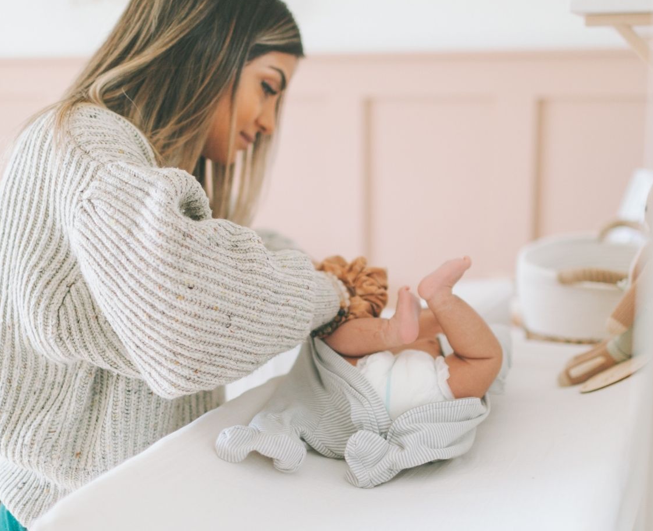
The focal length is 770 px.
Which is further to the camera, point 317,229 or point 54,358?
point 317,229

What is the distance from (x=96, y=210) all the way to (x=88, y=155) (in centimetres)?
6

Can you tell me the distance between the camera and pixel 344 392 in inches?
28.9

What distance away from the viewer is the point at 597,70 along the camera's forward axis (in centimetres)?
226

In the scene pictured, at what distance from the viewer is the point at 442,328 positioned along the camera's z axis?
2.61 ft

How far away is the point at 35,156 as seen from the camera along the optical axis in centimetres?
69

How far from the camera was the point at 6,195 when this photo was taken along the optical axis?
72cm

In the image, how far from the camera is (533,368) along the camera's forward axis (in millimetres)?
980

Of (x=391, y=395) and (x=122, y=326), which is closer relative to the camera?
(x=122, y=326)

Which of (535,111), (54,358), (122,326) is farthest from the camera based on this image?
(535,111)

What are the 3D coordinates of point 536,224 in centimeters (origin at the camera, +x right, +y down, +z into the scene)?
(68, -13, 245)

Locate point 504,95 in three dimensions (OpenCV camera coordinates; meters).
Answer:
(0.56, -0.53, 2.39)

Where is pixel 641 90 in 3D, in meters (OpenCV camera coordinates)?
(0.91, -0.50, 2.19)

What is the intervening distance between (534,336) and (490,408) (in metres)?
0.65

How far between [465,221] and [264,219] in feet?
2.49

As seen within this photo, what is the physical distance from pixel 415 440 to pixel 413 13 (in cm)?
207

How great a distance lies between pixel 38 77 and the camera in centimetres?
294

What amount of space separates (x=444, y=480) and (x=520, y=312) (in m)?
1.01

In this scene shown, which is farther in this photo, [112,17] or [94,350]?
[112,17]

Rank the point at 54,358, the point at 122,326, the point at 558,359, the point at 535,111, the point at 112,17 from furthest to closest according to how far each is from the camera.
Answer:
the point at 112,17 > the point at 535,111 > the point at 558,359 > the point at 54,358 > the point at 122,326

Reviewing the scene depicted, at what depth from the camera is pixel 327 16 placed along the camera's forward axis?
2.59 m

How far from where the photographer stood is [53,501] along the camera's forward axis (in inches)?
32.4

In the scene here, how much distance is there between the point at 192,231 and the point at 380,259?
2.12 meters
